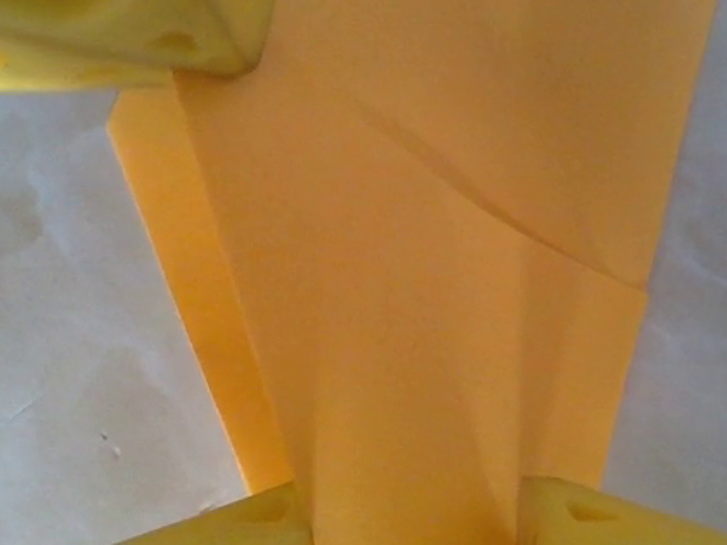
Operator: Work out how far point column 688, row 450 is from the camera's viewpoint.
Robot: 10.9cm
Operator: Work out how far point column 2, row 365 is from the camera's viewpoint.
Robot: 11.5cm
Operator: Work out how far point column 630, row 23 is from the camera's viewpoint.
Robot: 12.1cm
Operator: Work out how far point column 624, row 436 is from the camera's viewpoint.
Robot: 11.0cm
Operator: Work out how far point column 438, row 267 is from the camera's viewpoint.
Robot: 10.0cm
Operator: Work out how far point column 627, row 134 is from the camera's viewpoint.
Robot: 11.7cm
